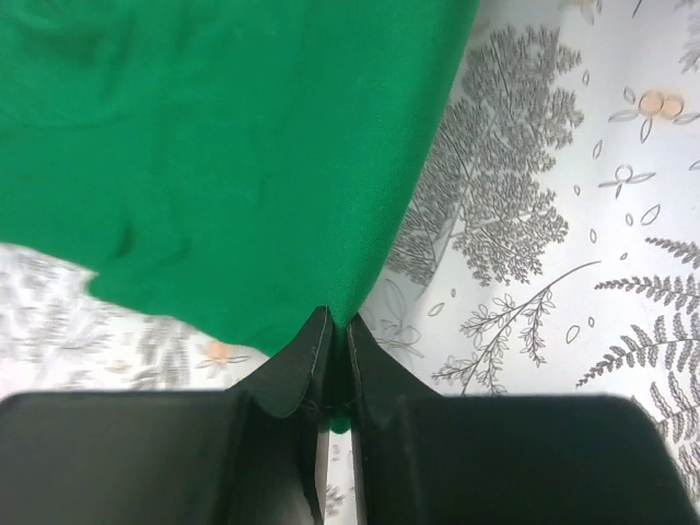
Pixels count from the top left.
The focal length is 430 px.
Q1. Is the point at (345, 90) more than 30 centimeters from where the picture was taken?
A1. nope

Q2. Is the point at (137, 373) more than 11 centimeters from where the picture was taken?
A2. yep

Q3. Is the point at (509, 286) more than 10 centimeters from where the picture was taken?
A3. yep

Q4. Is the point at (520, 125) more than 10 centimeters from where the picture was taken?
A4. yep

